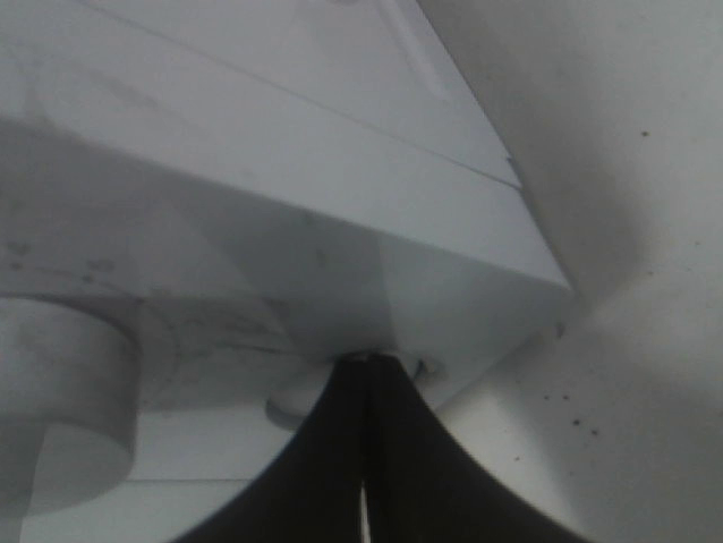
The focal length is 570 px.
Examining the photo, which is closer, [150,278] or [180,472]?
[150,278]

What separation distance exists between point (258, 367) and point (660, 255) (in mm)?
86

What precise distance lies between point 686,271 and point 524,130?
2.41 inches

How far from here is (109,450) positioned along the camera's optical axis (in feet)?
0.264

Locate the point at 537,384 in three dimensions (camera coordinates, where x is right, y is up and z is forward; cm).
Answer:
(4.3, -2.7, 13.9)

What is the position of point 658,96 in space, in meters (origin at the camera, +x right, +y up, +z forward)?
(0.068, 0.040, 0.129)

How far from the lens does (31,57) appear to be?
0.064 metres

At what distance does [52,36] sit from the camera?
0.223 feet

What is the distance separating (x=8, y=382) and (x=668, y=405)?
11.3 cm

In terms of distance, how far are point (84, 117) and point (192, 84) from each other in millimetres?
19

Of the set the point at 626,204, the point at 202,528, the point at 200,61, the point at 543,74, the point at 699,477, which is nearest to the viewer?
the point at 202,528

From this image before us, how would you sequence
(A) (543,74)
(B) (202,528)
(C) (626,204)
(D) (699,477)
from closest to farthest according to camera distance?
(B) (202,528)
(D) (699,477)
(C) (626,204)
(A) (543,74)

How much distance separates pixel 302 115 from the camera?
9.2 cm

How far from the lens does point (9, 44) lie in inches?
2.48

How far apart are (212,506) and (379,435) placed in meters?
0.087

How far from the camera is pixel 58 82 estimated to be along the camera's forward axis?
0.210 ft

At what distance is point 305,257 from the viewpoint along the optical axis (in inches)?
3.33

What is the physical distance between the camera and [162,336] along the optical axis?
0.091 m

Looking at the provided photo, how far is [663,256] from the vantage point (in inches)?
4.75

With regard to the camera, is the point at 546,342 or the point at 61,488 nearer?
the point at 61,488

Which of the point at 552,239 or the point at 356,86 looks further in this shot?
the point at 552,239

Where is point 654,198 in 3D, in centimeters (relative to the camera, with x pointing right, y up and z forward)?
(6.4, 1.6, 12.5)

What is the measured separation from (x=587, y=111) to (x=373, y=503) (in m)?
0.107
